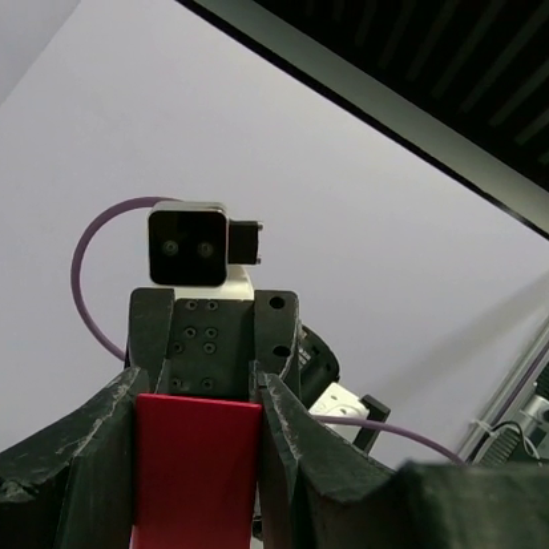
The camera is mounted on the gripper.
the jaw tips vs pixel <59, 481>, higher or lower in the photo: Higher.
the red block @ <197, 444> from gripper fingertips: 33 millimeters.
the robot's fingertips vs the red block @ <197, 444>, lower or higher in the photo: Higher.
